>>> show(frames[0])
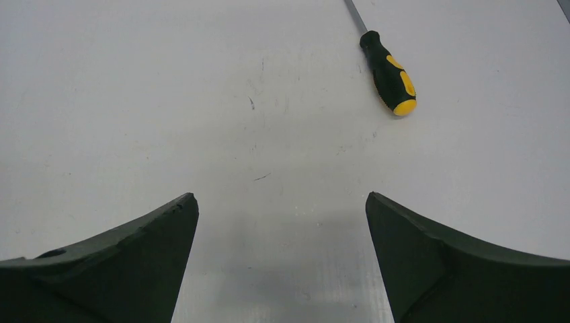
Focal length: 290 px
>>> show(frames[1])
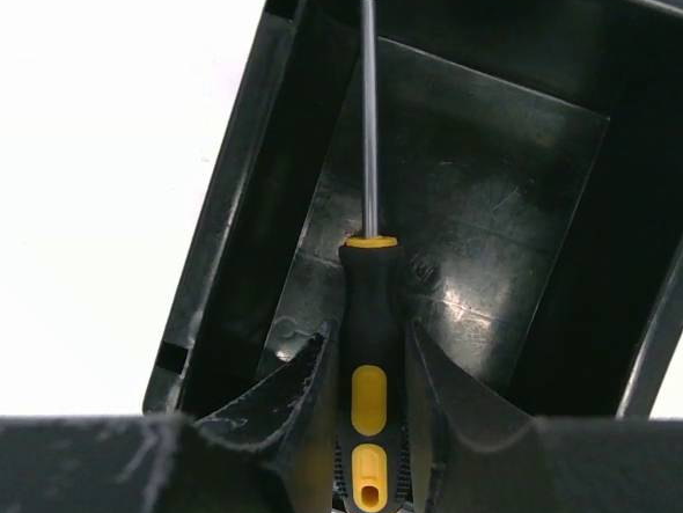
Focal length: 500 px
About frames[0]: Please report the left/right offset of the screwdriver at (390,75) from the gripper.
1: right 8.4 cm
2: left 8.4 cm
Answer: 1
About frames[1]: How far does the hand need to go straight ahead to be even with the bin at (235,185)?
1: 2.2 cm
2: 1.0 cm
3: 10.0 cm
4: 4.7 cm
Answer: 2
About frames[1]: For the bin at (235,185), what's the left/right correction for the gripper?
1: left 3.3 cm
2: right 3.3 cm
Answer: 1
